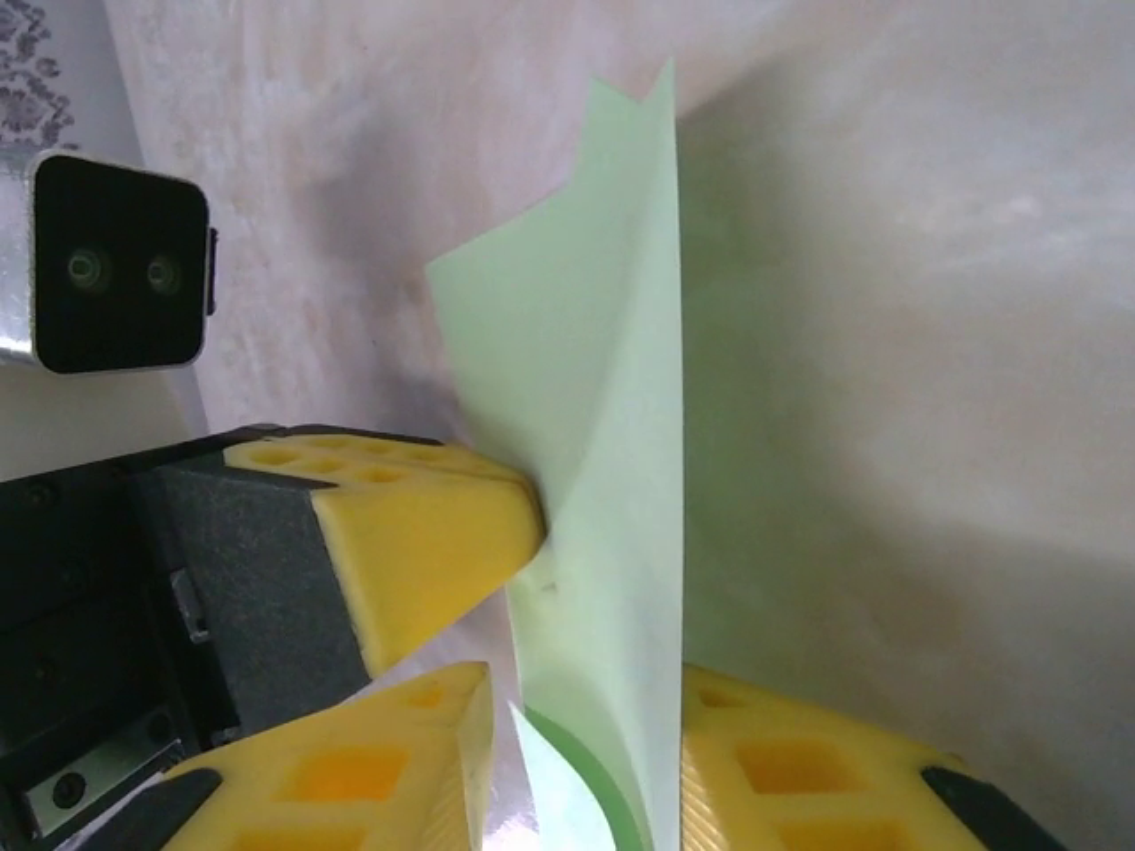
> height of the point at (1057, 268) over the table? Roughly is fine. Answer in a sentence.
It's 0.00 meters up.
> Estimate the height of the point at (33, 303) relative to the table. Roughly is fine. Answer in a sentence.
It's 0.07 meters up.
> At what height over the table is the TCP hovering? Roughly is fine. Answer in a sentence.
The tips are 0.03 meters up.
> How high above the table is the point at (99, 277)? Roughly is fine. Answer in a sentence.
Its height is 0.06 meters.
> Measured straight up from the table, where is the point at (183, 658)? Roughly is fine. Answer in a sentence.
It's 0.07 meters up.
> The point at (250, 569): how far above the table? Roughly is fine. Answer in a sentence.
Its height is 0.05 meters.
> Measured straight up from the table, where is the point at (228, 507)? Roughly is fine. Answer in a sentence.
It's 0.05 meters up.
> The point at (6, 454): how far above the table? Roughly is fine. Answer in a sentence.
It's 0.09 meters up.
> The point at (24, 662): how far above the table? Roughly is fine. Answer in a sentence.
Its height is 0.09 meters.
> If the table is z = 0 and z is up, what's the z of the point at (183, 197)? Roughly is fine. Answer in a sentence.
Its height is 0.04 meters.
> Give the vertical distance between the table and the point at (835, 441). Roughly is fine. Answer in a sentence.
Its height is 0.00 meters.
